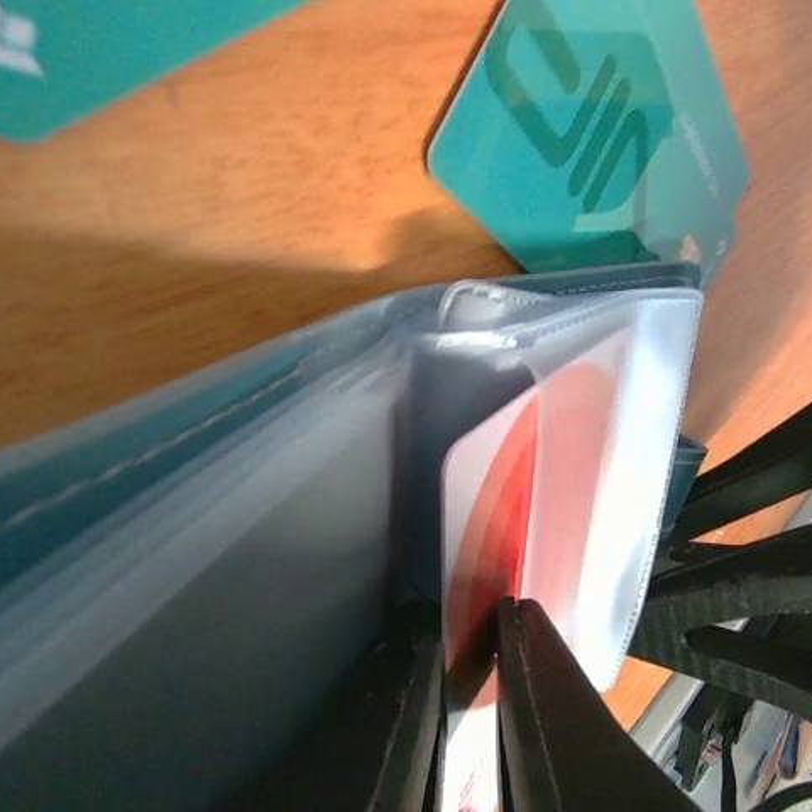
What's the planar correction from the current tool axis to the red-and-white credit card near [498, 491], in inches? 0 in right / 1 in up.
